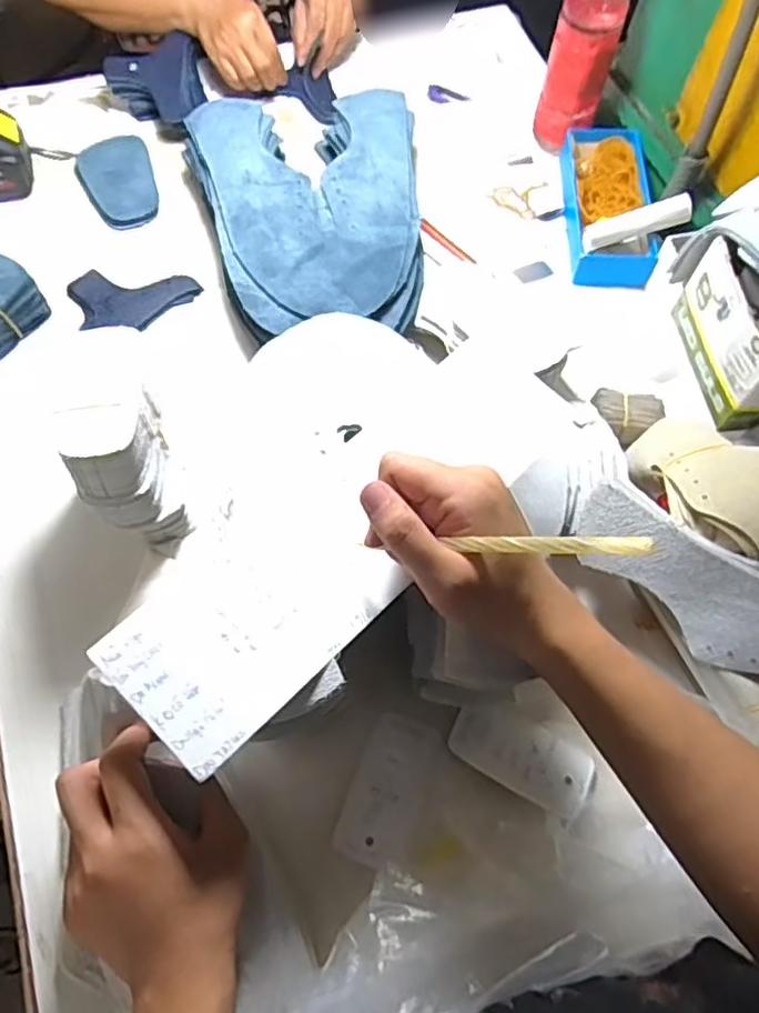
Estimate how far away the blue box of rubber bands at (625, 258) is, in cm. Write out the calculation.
Edge pixels: (600, 127), (619, 287)
Real size ≈ 16.8 cm
Apparent size = √((619 - 600)² + (287 - 127)²) = 161 px
Focal length ≈ 690 px
Distance = focal length · real size / apparent size = 690 · 16.8 / 161 = 72.0 cm
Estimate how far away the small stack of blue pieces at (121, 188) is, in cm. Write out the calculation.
Edge pixels: (106, 139), (131, 228)
Real size ≈ 9.6 cm
Apparent size = √((131 - 106)² + (228 - 139)²) = 92 px
Distance = focal length · real size / apparent size = 690 · 9.6 / 92 = 72.0 cm
